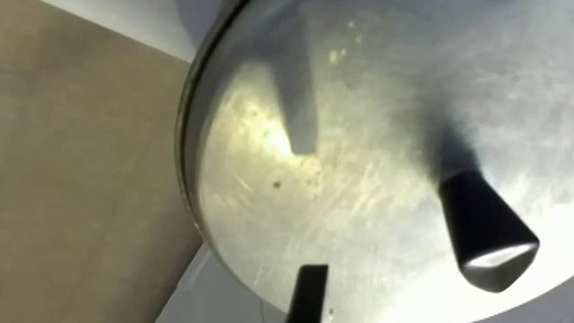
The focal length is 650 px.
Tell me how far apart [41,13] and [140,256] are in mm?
575

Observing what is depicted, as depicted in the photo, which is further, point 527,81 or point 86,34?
point 86,34

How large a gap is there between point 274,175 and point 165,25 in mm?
68

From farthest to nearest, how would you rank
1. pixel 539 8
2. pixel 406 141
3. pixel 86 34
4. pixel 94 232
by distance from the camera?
pixel 94 232, pixel 86 34, pixel 406 141, pixel 539 8

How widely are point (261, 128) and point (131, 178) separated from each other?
4.041 ft

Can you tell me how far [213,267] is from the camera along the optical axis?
1314 mm

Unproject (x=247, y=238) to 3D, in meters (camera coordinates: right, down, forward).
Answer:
(-0.012, 0.024, 0.203)

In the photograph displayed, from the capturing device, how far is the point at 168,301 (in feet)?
4.912

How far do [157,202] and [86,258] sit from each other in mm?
222

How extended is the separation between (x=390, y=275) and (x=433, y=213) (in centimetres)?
2.9

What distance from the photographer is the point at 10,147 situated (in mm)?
1305

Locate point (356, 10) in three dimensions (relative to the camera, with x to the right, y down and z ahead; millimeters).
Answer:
(17, -36, 160)

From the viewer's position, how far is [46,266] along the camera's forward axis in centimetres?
149.2

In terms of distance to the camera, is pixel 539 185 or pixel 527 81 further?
pixel 539 185

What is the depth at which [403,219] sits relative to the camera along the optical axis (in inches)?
7.96

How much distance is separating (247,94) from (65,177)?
125.5 centimetres

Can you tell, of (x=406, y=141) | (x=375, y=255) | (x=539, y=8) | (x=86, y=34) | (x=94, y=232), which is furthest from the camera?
(x=94, y=232)

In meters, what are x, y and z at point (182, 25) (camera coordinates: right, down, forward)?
(-0.033, -0.044, 0.223)

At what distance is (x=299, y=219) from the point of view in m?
0.199

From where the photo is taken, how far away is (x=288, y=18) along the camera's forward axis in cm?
16.1

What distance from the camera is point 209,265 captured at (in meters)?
1.331

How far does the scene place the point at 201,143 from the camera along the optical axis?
182mm

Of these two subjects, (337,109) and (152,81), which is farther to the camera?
(152,81)
